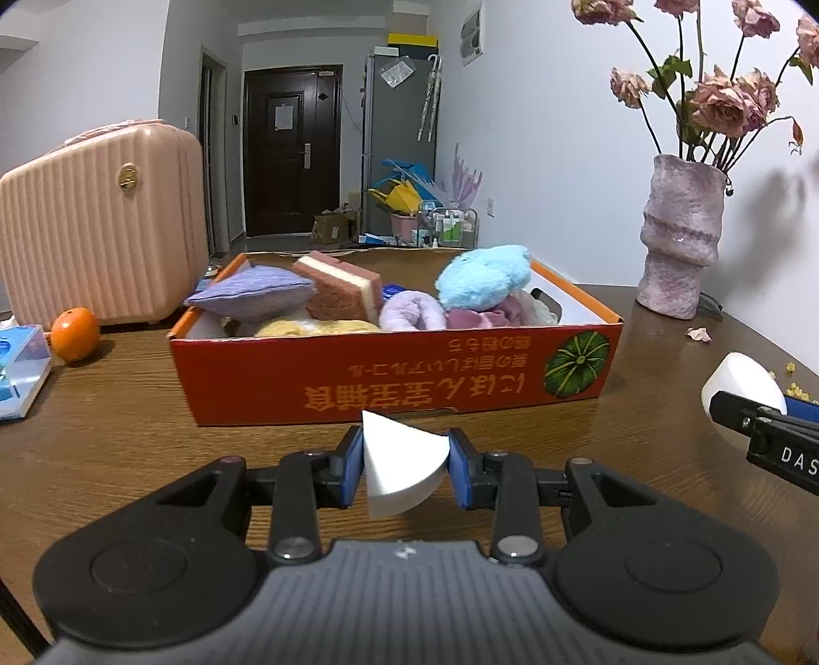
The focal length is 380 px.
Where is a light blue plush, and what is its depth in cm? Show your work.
Position in the image: (479, 280)
Edge pixels: (436, 287), (530, 272)
Apparent size = √((530 − 436)² + (287 − 272)²) = 95 px
Physical size ≈ 8.1 cm
Distance from the camera = focal length × physical size / apparent size = 380 × 8.1 / 95 = 32.4 cm
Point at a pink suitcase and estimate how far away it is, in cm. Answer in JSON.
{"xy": [103, 220], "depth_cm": 30.8}
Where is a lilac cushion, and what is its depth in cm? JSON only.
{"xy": [257, 294], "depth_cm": 25.4}
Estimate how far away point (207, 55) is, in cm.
236.3
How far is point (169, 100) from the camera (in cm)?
191.5
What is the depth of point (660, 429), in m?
0.259
